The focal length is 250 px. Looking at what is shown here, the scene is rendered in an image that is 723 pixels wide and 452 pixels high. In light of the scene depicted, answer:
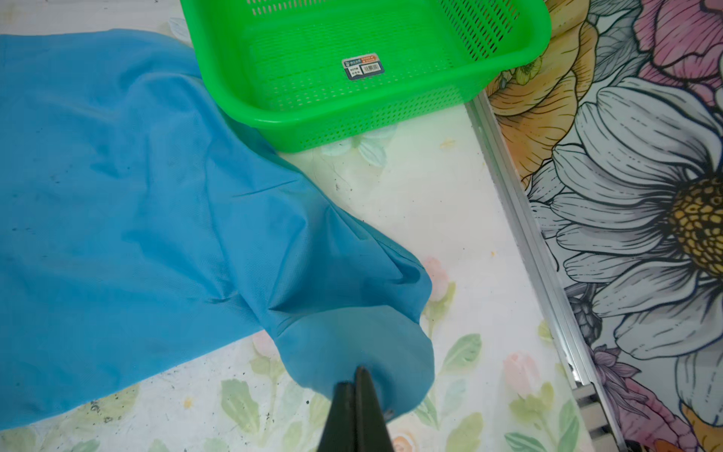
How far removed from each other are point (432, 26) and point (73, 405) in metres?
0.602

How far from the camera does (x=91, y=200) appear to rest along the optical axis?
27.0 cm

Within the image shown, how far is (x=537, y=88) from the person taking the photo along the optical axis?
34.4 centimetres

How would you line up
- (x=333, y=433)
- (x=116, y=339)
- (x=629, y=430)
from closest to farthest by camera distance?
(x=333, y=433) < (x=116, y=339) < (x=629, y=430)

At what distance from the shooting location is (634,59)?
0.245 m

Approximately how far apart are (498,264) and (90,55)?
532 mm

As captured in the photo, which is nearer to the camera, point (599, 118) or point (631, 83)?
point (631, 83)

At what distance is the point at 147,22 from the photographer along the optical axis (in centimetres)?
34.5

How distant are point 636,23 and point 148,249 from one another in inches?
20.55

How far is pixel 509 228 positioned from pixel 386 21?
0.336m

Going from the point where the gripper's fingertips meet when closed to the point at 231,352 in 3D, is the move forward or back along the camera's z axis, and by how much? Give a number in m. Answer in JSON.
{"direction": "forward", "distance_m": 0.155}

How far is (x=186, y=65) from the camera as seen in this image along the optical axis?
29.2 cm

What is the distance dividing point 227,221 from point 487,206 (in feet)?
0.999

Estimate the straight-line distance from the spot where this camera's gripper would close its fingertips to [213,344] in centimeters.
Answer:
20.9

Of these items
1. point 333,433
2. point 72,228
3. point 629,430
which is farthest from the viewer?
point 629,430

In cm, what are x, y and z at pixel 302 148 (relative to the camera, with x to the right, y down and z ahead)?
(-6.2, -10.1, 30.2)

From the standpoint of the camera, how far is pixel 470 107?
36.8 centimetres

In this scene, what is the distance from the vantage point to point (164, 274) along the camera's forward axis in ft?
0.841

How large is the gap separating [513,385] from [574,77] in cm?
33.7

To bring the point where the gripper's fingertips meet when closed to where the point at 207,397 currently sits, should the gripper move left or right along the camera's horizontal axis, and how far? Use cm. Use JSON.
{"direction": "left", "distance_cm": 13.7}

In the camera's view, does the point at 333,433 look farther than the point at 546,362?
No

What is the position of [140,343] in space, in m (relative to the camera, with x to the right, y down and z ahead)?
(-0.204, 0.093, 0.240)

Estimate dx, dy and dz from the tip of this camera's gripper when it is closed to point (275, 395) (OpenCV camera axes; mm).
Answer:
(-75, 90, 149)

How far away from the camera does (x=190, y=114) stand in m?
0.276

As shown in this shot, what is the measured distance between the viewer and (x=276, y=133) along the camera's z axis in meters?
0.260

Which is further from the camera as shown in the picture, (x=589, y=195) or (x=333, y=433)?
(x=589, y=195)

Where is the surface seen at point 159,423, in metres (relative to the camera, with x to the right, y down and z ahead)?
(-0.178, 0.156, 0.228)
